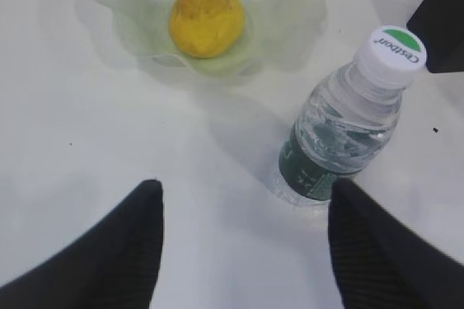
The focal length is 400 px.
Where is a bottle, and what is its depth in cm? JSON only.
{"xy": [346, 123], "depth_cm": 24.2}
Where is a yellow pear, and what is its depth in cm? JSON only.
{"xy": [207, 21], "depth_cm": 36.0}
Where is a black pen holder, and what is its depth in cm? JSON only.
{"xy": [459, 28], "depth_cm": 39.4}
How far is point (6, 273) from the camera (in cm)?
28.5
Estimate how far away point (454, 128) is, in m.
0.408
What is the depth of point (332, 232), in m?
0.115
